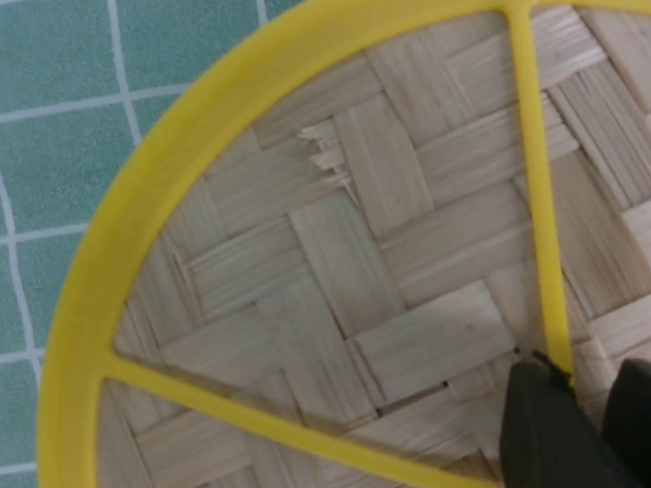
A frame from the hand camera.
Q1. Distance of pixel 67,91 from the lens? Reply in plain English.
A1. Depth: 21.7 cm.

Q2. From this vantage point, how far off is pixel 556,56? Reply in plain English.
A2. Maybe 13.1 cm.

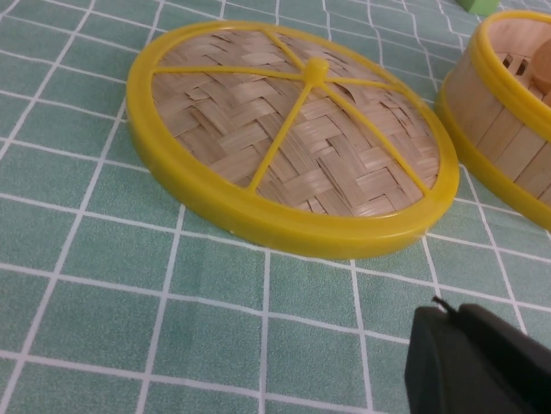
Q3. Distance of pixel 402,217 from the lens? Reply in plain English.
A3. Depth: 29.0 cm.

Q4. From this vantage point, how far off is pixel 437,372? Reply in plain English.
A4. Maybe 9.6 cm.

